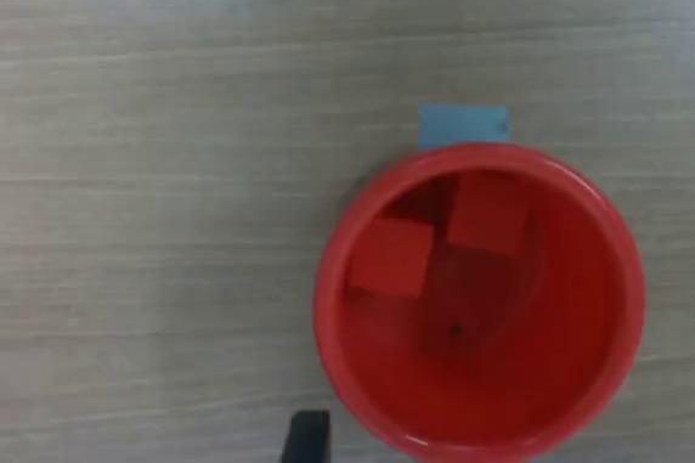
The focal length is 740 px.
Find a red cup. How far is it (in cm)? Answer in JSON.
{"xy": [479, 311], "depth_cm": 28.1}
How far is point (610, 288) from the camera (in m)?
0.219
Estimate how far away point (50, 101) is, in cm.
26.5
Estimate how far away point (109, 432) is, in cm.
28.5
